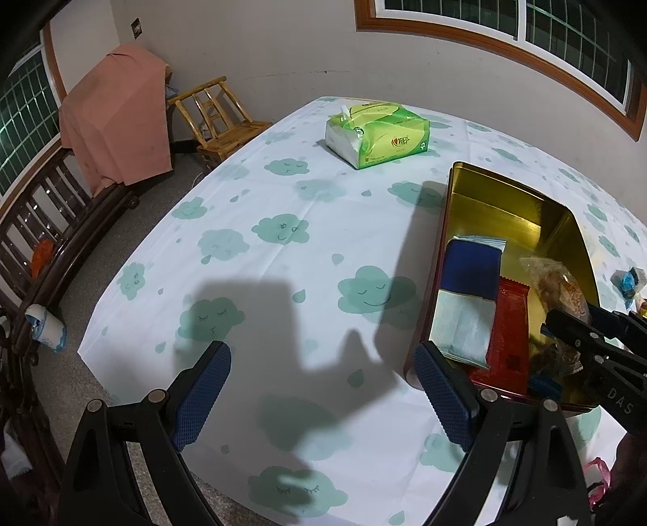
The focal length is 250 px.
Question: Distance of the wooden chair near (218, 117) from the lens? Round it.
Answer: 122 cm

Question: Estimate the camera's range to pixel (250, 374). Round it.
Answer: 18 cm

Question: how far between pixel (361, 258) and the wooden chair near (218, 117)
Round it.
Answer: 154 cm

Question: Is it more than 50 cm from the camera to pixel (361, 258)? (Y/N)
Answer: N

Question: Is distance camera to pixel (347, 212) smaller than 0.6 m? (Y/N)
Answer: Y

